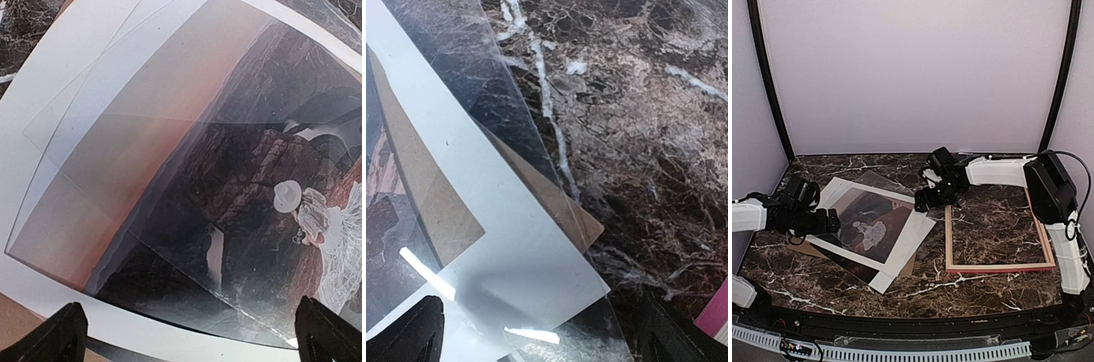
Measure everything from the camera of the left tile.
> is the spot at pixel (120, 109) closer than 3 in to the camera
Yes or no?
No.
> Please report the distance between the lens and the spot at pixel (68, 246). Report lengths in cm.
Roughly 13.7 cm.
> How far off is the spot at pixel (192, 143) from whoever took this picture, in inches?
Roughly 6.3 in.
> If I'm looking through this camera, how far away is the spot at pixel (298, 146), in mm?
Roughly 172 mm.
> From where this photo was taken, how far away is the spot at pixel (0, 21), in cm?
Roughly 15.3 cm.
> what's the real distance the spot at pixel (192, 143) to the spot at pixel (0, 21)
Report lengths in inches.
Roughly 7.7 in.
